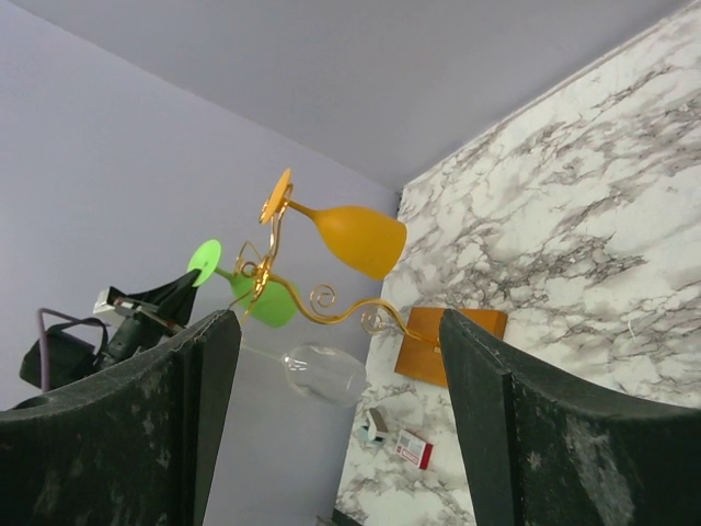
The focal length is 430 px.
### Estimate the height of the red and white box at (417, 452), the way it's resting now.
0.015 m

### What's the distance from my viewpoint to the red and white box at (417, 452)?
0.631 m

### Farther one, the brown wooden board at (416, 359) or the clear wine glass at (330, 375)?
The brown wooden board

